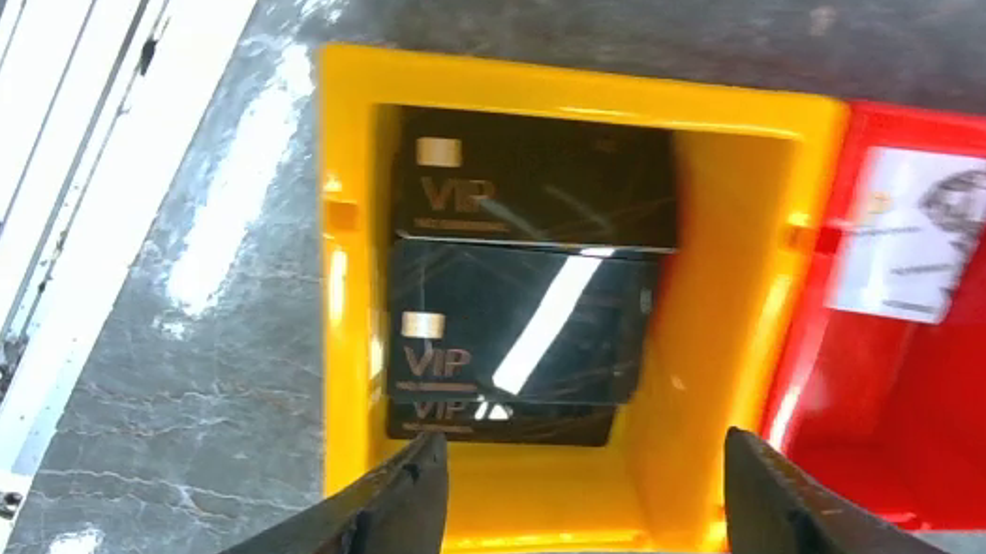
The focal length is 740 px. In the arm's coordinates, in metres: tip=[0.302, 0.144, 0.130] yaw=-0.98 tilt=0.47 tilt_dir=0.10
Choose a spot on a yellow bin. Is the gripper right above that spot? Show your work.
Yellow bin: at (733, 331)
Where the gripper would land: (517, 288)
Error right in the image ≈ 0.056 m
Error up in the image ≈ -0.004 m
Image right, in the arm's axes = (cos(yaw), sin(yaw)) = (cos(-0.98), sin(-0.98)) = (0.557, -0.830)
Image up, in the arm's axes = (-sin(yaw), cos(yaw)) = (0.830, 0.557)
Move = error right * image right + error up * image up = 0.056 * (0.557, -0.830) + (-0.004) * (0.830, 0.557) = (0.028, -0.049) m
Goal = tip + move = (0.302, 0.144) + (0.028, -0.049) = (0.330, 0.095) m
Length of the move = sqrt(0.028^2 + (-0.049)^2) = 0.056 m
Lined up (within 0.02 m)? 0.056 >= 0.02, so no
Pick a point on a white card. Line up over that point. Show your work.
White card: at (911, 237)
Where the gripper would land: (517, 288)
Error right in the image ≈ 0.146 m
Error up in the image ≈ 0.003 m
Image right, in the arm's axes = (cos(yaw), sin(yaw)) = (cos(-0.98), sin(-0.98)) = (0.557, -0.830)
Image up, in the arm's axes = (-sin(yaw), cos(yaw)) = (0.830, 0.557)
Move = error right * image right + error up * image up = 0.146 * (0.557, -0.830) + 0.003 * (0.830, 0.557) = (0.084, -0.120) m
Goal = tip + move = (0.302, 0.144) + (0.084, -0.120) = (0.386, 0.024) m
Length of the move = sqrt(0.084^2 + (-0.120)^2) = 0.146 m
Lined up to begin with (within 0.02 m)? 0.146 >= 0.02, so no
